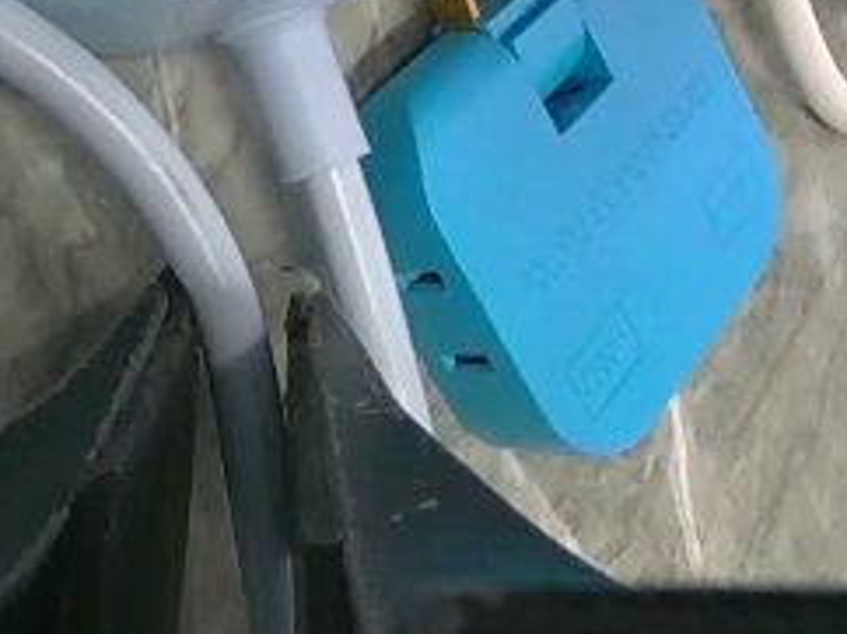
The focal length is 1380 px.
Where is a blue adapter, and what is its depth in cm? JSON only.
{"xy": [568, 166], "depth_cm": 17.5}
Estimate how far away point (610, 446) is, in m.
0.175
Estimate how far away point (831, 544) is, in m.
0.231
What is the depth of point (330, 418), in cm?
10.4
